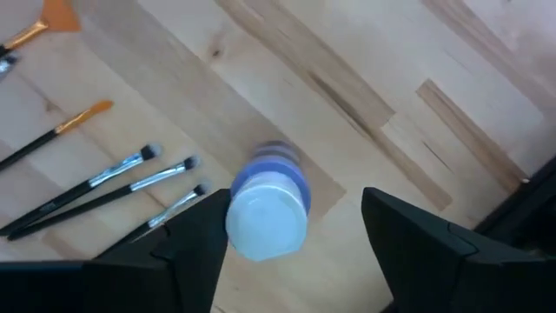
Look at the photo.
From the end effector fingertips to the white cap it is 22 mm.
